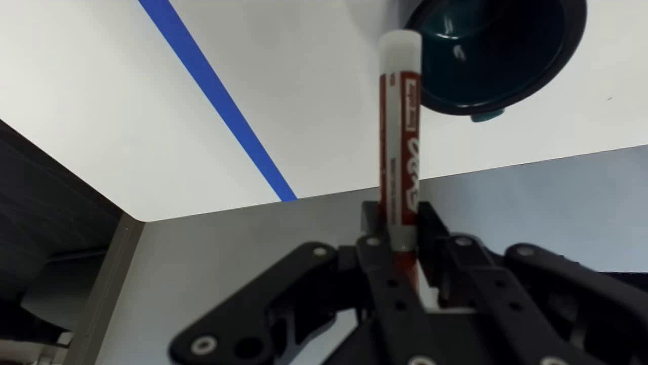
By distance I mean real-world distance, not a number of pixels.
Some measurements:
The point at column 243, row 44 and the point at column 26, row 286 are 230.4 cm apart.
Looking through the camera, the point at column 300, row 273 is about 10.7 cm away.
Between the point at column 26, row 286 and the point at column 607, row 251, the one lying at greater depth is the point at column 26, row 286.
The distance from the camera to the point at column 260, row 337 is 8.6 cm.
